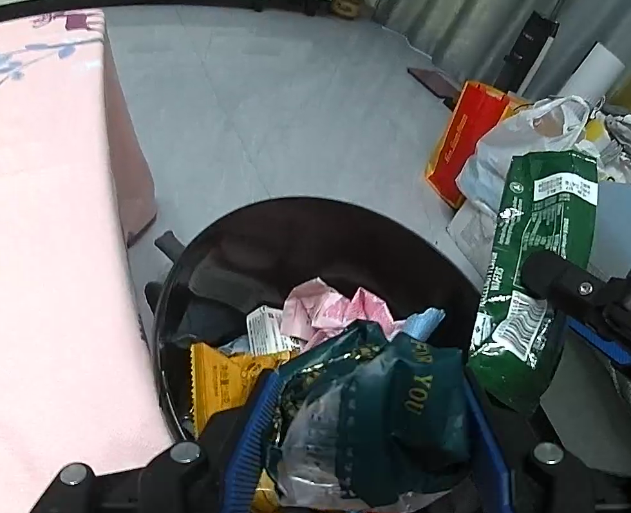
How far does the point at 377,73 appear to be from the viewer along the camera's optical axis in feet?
5.282

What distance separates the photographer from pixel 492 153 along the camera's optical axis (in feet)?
2.733

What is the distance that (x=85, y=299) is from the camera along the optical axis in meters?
0.172

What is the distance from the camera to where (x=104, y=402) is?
145mm

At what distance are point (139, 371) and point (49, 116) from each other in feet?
0.716

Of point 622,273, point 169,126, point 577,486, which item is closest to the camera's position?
point 577,486

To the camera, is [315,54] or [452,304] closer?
[452,304]

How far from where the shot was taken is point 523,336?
14.9 centimetres

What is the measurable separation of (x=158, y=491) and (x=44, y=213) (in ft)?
0.651

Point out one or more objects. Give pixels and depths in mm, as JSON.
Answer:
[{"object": "black round trash bin", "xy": [316, 232], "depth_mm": 271}, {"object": "crumpled dark green wrapper", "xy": [380, 418], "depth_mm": 87}]

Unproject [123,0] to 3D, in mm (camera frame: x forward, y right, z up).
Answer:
(1339, -892, 1137)

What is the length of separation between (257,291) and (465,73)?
2.104m

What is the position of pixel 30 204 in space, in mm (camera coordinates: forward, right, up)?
(192, -173, 33)

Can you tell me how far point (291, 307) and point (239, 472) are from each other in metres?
0.238

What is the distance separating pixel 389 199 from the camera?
1025 millimetres

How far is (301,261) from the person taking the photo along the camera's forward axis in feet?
0.933

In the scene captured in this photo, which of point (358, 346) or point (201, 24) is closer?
point (358, 346)

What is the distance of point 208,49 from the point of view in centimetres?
126.8
